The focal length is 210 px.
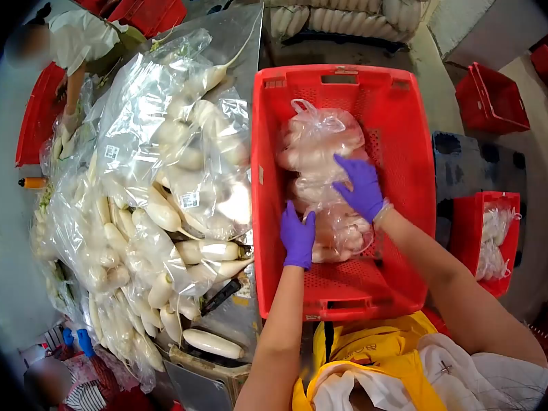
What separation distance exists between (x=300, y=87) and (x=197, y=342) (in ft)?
2.652

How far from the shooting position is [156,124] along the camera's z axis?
0.432 m

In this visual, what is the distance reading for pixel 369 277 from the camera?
0.566m

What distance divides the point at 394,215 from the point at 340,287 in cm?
25.7

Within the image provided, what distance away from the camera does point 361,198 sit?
436mm

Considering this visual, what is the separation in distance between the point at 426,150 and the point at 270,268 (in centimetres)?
49.3

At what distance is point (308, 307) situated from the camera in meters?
0.462

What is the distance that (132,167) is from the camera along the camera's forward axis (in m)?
0.450

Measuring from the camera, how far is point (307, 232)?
0.482 metres

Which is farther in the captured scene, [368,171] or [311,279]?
[311,279]

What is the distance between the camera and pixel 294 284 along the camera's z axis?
41.1 centimetres

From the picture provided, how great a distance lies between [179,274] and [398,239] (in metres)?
0.460

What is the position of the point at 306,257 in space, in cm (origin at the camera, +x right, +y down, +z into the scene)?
(7.2, 11.5, 45.0)

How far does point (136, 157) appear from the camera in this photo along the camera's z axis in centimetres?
44.7

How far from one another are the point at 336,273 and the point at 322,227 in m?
0.156

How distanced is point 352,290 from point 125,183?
69.1 centimetres

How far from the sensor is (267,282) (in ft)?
1.636

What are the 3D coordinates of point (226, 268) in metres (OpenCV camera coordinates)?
(-0.111, 0.145, 0.465)

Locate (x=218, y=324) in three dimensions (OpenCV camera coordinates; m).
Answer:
(-0.172, 0.354, 0.545)
